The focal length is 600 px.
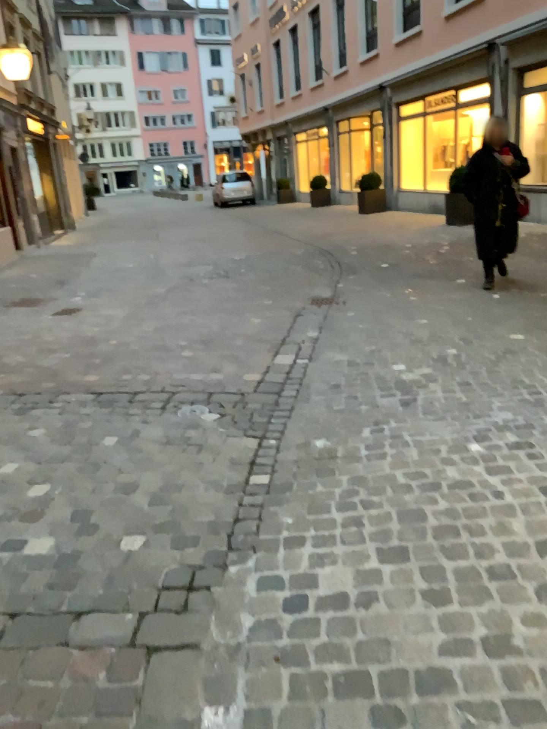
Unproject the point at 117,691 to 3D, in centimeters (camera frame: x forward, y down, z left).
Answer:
(158, 88, 41)

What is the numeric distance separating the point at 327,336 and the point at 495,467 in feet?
8.03

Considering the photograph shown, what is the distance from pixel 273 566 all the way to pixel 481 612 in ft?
2.21

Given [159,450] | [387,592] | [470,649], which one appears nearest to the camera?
[470,649]

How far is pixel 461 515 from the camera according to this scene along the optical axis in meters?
2.18

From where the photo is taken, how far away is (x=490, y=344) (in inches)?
165

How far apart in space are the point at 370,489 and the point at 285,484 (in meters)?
0.38

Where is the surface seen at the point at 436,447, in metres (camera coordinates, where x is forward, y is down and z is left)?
(2.73, 0.41, -0.74)

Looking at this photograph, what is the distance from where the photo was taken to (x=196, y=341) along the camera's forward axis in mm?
4891

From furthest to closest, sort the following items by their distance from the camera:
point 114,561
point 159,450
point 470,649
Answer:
point 159,450
point 114,561
point 470,649

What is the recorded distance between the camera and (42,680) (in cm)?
163

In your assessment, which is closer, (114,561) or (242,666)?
(242,666)

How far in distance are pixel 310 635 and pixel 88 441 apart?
183cm

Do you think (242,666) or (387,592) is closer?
(242,666)

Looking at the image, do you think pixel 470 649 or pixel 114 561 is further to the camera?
pixel 114 561

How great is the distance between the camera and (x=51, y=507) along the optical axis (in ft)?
8.25

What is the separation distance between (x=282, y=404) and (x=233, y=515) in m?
1.18

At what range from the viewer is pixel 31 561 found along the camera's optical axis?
2.16 meters

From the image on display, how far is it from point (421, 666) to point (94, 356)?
12.1ft

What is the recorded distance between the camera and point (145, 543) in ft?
7.29

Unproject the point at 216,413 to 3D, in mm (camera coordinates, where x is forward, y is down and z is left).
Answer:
(3445, 322, 318)

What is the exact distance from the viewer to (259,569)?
6.66 feet

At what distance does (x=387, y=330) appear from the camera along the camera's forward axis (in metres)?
4.84
